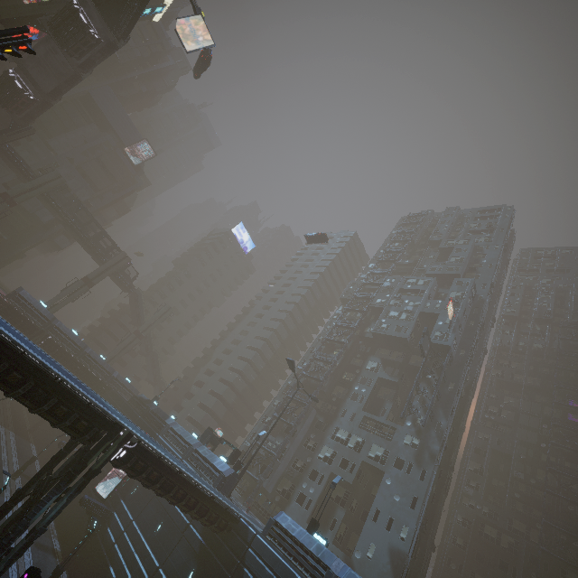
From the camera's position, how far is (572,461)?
46344 millimetres

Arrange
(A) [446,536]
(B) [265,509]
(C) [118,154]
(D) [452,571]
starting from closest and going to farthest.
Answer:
(B) [265,509] → (D) [452,571] → (A) [446,536] → (C) [118,154]

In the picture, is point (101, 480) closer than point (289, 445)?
Yes

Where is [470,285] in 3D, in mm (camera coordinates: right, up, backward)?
(29409, 513, -46938)

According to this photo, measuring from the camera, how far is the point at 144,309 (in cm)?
6234

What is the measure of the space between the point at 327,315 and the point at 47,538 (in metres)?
63.6

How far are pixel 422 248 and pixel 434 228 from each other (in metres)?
5.63

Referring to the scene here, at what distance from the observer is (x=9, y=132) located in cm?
4134

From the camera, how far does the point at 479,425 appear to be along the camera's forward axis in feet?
182

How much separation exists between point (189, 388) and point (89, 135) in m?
61.8

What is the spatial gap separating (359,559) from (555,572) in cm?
3205

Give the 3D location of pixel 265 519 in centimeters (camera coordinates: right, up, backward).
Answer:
(-293, -2824, -3538)

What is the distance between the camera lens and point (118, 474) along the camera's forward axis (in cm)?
3209

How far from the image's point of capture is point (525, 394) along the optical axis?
58.6 metres

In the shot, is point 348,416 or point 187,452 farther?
point 348,416

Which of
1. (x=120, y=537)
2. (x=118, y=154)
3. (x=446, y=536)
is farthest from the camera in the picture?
(x=118, y=154)

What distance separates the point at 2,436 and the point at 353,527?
153ft

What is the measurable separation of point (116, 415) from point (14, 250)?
60.7m

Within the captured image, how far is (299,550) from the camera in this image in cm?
1998

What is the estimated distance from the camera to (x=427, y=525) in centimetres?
3328

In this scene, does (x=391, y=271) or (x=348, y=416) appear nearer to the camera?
(x=348, y=416)

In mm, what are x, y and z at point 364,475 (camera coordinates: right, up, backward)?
(9606, -23756, -36812)

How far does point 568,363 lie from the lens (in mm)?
56688
